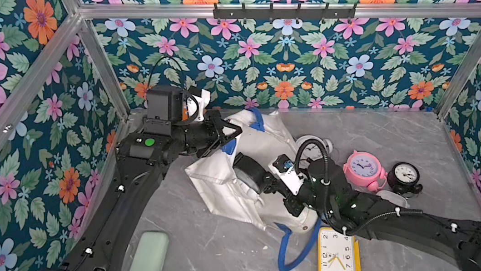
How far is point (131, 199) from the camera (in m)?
0.489
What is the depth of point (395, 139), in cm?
115.3
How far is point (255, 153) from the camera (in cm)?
95.7
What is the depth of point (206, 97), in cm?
73.1
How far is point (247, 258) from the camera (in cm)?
89.6
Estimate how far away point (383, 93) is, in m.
1.216
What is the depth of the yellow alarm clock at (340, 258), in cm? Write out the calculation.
Opposite edges: (317, 258), (362, 258)
True span ~ 11.3 cm
Span in pixels = 362 - 317 = 45 px
Focal length ~ 330 px
Distance from the camera = focal length * true span / span in pixels = 330 * 11.3 / 45 = 82.9 cm
